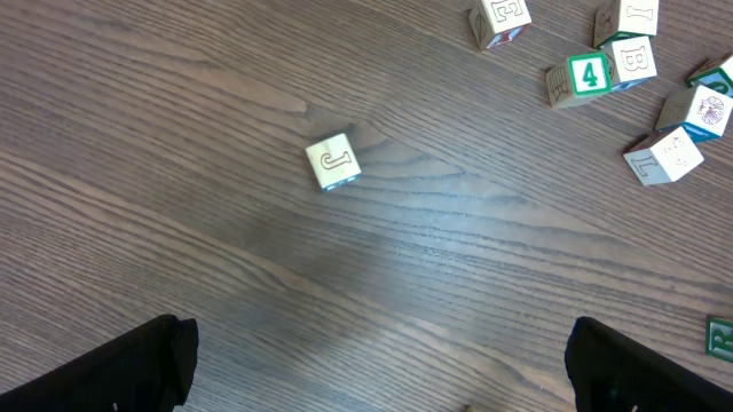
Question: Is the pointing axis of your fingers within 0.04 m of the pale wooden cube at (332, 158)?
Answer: yes

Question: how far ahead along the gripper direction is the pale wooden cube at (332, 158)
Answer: Around 0.174 m to go.

